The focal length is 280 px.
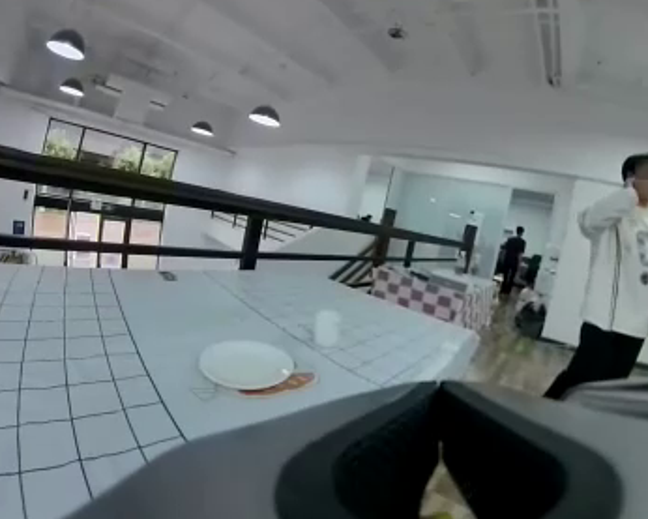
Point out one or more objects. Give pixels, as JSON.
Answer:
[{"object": "tabletop", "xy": [32, 371]}]

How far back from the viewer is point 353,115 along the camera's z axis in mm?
4323

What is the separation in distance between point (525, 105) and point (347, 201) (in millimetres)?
3077

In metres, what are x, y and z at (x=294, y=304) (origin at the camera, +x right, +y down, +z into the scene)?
(-0.085, 0.128, 0.843)

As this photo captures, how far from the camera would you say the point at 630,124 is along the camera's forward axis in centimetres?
183.5

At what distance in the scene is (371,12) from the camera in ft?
8.467

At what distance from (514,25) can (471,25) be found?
489mm

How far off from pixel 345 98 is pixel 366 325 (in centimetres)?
468.4

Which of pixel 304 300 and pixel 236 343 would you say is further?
pixel 304 300

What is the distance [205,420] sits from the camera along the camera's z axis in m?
0.348

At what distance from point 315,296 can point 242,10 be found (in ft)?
12.913

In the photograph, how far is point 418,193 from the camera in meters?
4.682

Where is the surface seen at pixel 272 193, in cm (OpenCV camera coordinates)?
(-94.3, -115.0, 520.9)

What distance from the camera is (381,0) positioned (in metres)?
2.366

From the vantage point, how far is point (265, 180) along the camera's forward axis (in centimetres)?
529.2

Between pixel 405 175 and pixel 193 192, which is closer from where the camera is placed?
pixel 193 192

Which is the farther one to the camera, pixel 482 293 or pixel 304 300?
pixel 482 293

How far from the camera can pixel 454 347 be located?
675 millimetres
